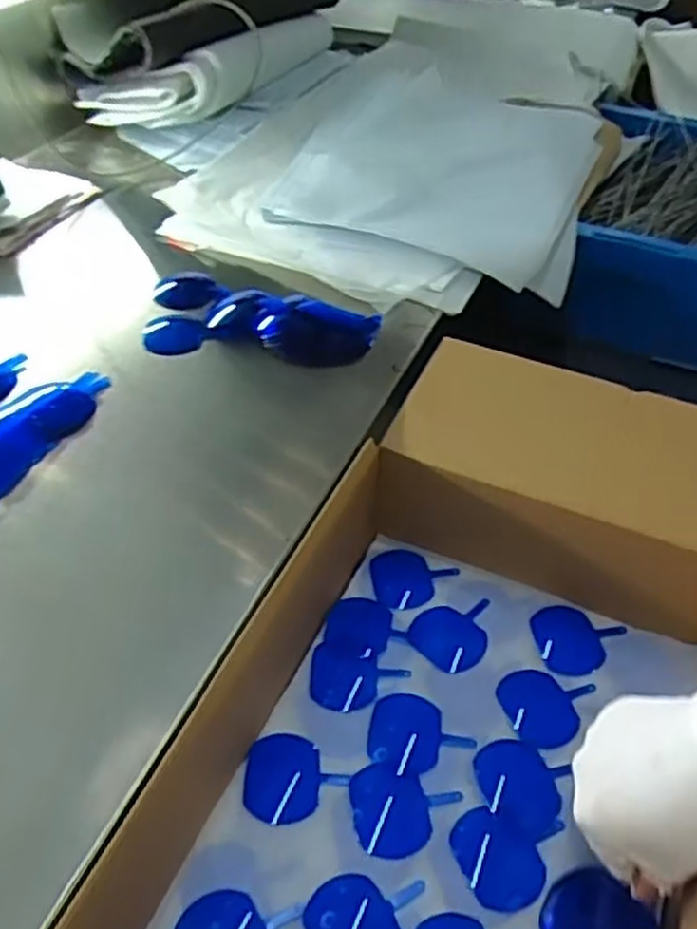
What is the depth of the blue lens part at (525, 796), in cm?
49.5
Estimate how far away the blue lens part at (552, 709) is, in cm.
53.6
